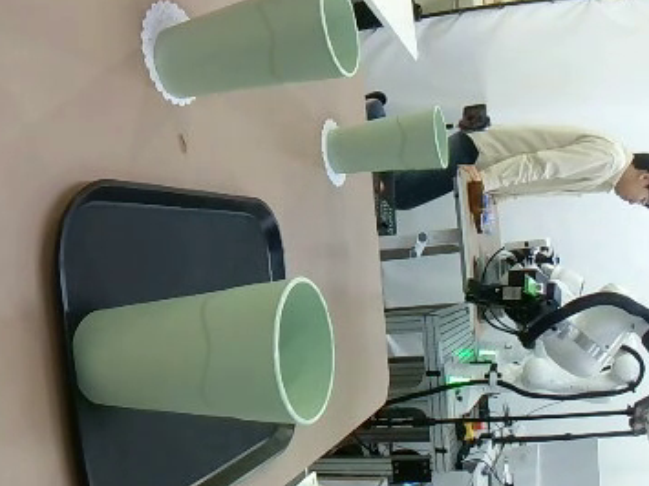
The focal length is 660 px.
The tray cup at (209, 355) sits 0.363 m from the camera.
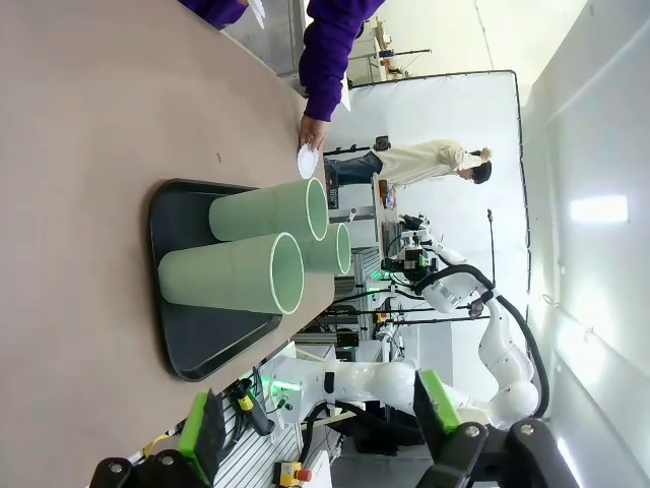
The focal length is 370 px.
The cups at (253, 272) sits 0.353 m from the camera.
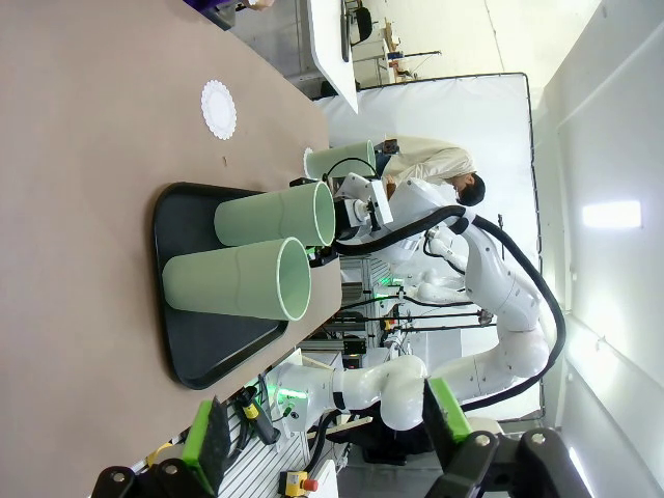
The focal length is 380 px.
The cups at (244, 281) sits 0.361 m from the camera.
